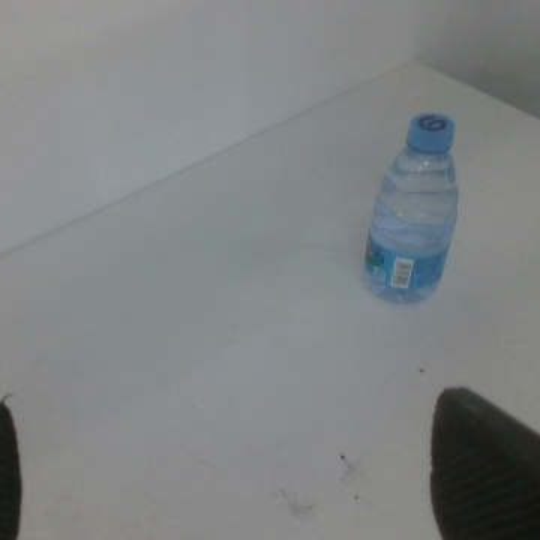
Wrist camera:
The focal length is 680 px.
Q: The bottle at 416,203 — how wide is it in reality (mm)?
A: My estimate is 61 mm.
